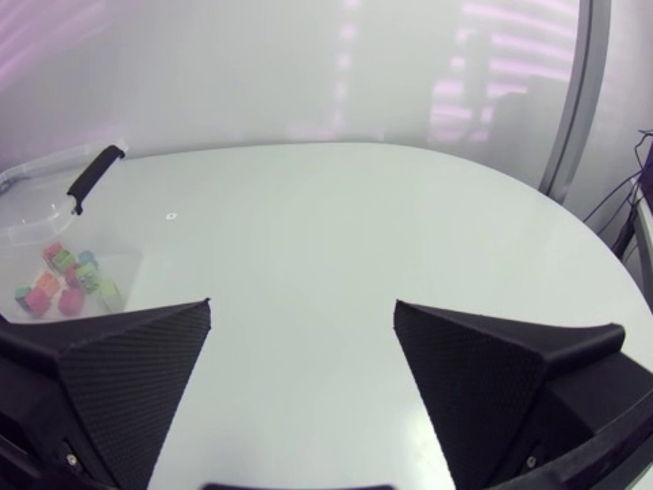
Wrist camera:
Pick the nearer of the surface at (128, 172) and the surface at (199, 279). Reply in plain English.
Of the two, the surface at (128, 172) and the surface at (199, 279), the one nearest the camera is the surface at (199, 279).
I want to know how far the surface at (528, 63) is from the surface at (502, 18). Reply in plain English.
The 3D distance between the surface at (528, 63) and the surface at (502, 18) comes to 14.1 centimetres.
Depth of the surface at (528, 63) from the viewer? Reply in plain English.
The surface at (528, 63) appears at a camera distance of 56.6 centimetres.
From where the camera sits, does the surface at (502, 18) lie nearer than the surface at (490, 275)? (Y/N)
N
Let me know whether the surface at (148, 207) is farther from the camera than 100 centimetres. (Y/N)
N
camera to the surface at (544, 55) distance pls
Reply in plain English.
The surface at (544, 55) has a depth from the camera of 54.6 centimetres.
